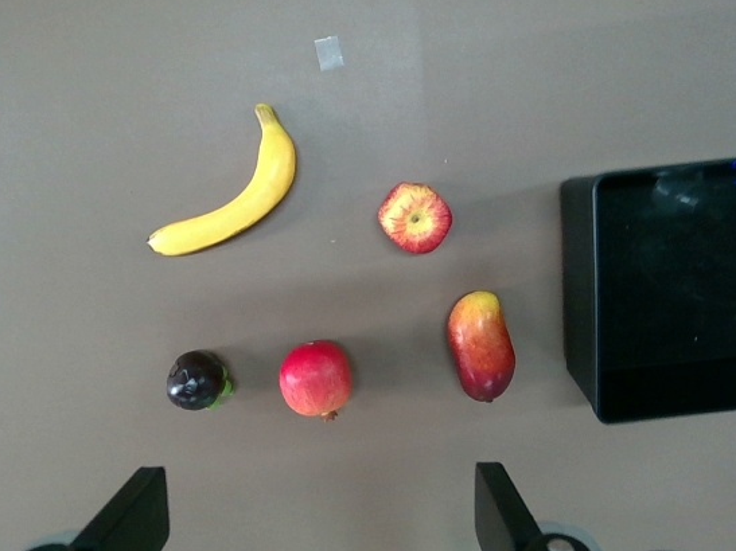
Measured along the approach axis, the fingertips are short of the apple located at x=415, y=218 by 344 millimeters.
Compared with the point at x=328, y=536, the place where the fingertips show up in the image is higher.
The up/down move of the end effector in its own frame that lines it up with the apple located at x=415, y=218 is 90 millimeters up.
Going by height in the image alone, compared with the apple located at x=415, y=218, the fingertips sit lower.
